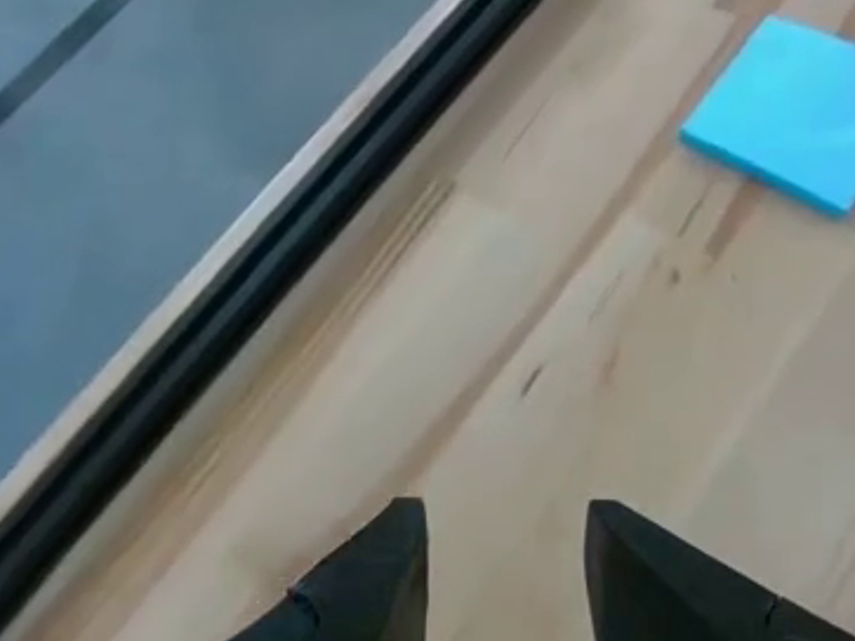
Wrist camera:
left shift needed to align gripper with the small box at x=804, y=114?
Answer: Nope.
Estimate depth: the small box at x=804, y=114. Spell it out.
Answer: Thirteen inches.
